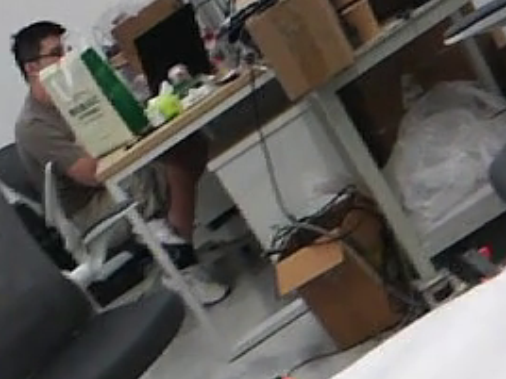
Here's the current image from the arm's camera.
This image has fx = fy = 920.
Does the cardboard box at <301, 42> stretch wider than 0.91 feet? Return a boolean.
false
